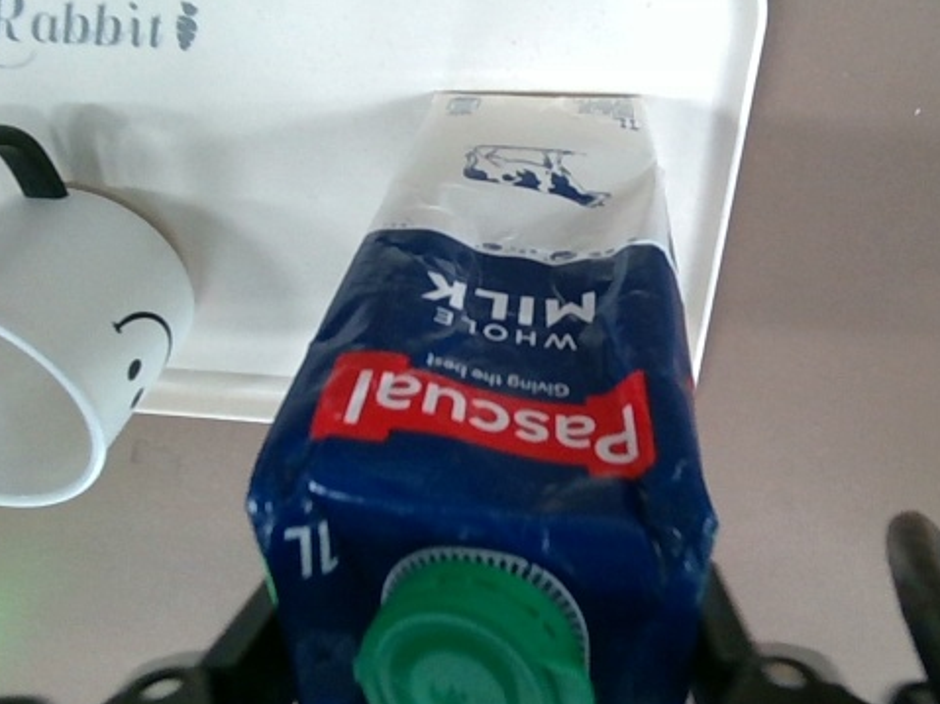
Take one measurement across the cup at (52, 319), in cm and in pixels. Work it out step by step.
Real span ≈ 12.6 cm
Edges: (52, 163), (52, 502)
Apparent span = 502 − 163 = 339 px
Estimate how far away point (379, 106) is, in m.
0.274
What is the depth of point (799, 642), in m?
0.452
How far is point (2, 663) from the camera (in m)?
0.535
